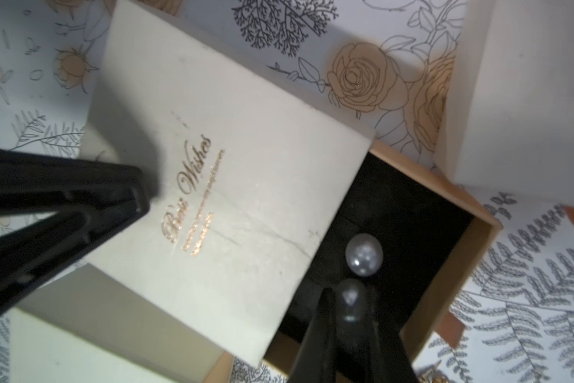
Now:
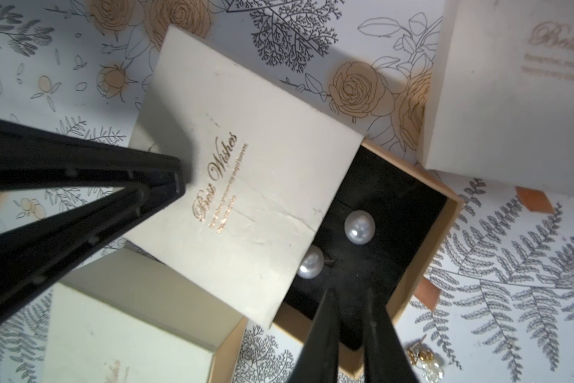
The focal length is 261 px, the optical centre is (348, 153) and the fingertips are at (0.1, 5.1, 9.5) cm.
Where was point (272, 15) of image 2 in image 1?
out of view
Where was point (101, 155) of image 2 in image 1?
[22, 172]
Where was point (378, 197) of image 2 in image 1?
[388, 212]
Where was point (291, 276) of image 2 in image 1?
[283, 309]
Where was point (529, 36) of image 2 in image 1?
out of view
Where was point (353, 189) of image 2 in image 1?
[358, 202]
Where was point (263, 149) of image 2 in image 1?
[244, 155]
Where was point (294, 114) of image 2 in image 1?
[283, 112]
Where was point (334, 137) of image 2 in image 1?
[334, 142]
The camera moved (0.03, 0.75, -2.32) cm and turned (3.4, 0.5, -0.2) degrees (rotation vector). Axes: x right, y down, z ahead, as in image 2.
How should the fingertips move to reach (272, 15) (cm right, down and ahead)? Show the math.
Match in image 1: out of view, so can't triangulate
Depth by eye ≈ 13.7 cm
Right of the camera ≈ -4.0 cm
Down from the camera ≈ -6.8 cm
From the fingertips = (right, down, depth) - fingertips = (-4.0, -6.8, 13.7) - (0.1, 5.1, 9.5) = (-4.1, -11.9, 4.2) cm
If I closed now, would that point be between the fingertips? no
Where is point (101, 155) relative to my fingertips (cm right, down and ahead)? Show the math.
Match in image 1: (22, 172)
Lens distortion: small
Without the rotation = (22, 172) rotated by (-3.4, -0.5, 0.2) degrees = (14, 187)
Disparity in x = 14 - 101 = -87 px
Pixels from centre = 14 - 348 = -334 px
Depth = (focal length * move right - pixels from centre * move ahead) / disparity = (261 * 0.03 - (-334) * (-2.32)) / (-87) = (7.83 - 774.88) / (-87) = -767.05 / (-87) = 8.8 cm
Right of the camera = (x - centre x) * depth / focal length = (101 - 348) * 8.8 / 261 = -8.3 cm
Down from the camera = (y - centre y) * depth / focal length = (155 - 153) * 8.8 / 261 = 0.1 cm
From the fingertips = (right, down, depth) - fingertips = (-8.3, 0.1, 8.8) - (0.1, 5.1, 9.5) = (-8.4, -5.0, -0.7) cm
If I closed now, would that point be between the fingertips? no
